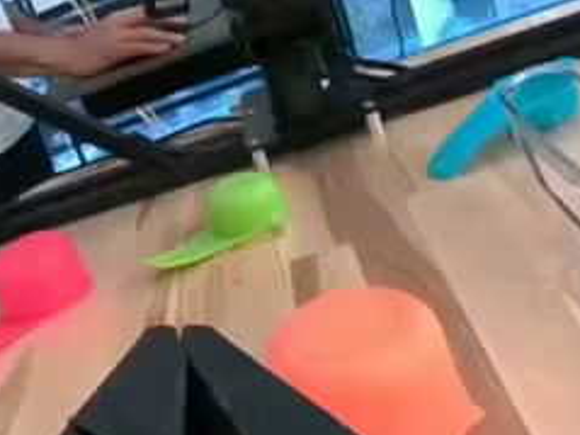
How much distance separates the camera from pixel (488, 251)?
=> 500 mm.
Does the camera see pixel (374, 351) from a shorter distance than pixel (498, 95)? (Y/N)
=> Y.
Do you think pixel (430, 428) or pixel (139, 409) is closer to the camera?
=> Pixel (139, 409).
Which one is closer up, pixel (336, 88) or pixel (214, 351)?
=> Pixel (214, 351).
Taking depth into account, what's the distance between pixel (139, 409) and pixel (430, 428)?
=> 280 mm.
